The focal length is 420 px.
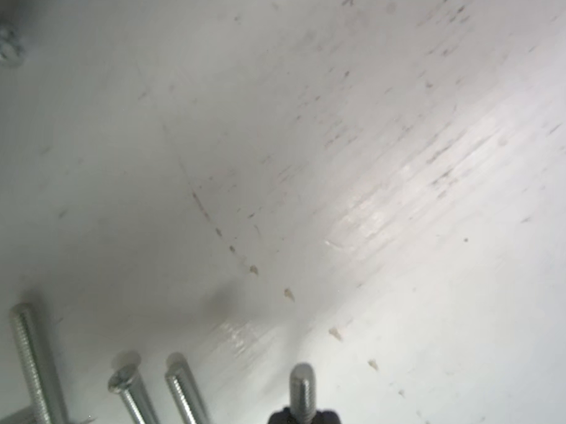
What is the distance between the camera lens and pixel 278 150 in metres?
0.106

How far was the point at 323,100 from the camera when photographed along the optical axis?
103mm

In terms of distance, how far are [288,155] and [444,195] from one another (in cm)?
4.4

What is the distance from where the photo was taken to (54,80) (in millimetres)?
98

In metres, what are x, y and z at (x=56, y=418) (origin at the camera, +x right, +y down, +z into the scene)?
(-0.062, 0.053, 0.122)

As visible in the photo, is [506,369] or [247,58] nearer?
[247,58]

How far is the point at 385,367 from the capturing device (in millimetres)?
127

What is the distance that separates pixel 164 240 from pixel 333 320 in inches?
2.03

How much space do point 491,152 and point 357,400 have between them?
3.15 inches

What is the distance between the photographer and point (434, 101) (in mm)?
105

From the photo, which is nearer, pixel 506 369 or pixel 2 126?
pixel 2 126

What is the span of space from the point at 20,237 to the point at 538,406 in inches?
6.40

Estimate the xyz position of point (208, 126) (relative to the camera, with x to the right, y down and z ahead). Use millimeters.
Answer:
(-18, -20, 103)

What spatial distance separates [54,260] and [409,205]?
94 millimetres

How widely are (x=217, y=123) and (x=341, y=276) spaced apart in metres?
0.051

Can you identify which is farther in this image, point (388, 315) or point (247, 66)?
point (388, 315)

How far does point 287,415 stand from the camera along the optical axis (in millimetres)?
94

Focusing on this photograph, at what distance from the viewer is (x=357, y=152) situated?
10.7cm

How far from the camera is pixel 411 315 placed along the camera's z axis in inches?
4.83

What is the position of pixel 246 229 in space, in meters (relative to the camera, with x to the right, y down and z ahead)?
(-0.009, 0.004, 0.112)

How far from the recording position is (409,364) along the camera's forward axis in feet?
0.419
